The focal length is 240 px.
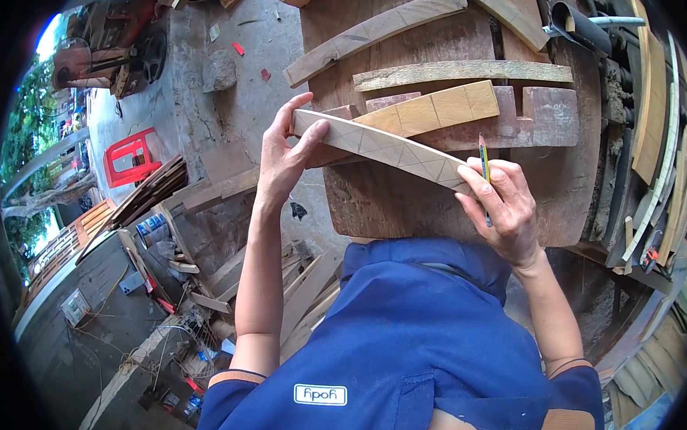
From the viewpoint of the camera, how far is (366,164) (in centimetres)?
36.4

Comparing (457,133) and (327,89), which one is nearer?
(457,133)

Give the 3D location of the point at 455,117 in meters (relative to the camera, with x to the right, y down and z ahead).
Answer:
(0.129, -0.115, 0.237)

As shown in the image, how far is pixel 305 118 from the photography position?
0.943 feet

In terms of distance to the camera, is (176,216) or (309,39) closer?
(309,39)

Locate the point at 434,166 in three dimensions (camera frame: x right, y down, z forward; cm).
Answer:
(10.5, -5.6, 25.7)

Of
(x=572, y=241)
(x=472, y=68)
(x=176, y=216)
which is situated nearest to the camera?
(x=472, y=68)

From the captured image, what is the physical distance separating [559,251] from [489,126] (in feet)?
4.702

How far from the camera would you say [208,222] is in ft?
5.009

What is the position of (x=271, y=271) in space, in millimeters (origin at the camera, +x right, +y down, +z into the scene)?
(-100, 76, 308)

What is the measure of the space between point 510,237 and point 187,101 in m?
1.801

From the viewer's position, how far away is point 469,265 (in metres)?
0.301

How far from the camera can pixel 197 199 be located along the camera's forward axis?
1203mm

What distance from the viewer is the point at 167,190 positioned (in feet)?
3.857

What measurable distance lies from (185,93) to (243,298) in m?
1.616

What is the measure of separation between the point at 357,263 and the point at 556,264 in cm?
150.2

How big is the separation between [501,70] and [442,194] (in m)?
0.206

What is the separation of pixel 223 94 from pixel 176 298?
4.472 ft

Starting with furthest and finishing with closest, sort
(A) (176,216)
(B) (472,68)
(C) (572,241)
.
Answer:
(A) (176,216), (C) (572,241), (B) (472,68)

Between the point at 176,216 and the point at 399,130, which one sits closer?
the point at 399,130

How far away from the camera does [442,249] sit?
0.314 metres

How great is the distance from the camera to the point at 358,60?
0.959ft

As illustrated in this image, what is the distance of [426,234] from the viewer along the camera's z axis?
37.5 centimetres
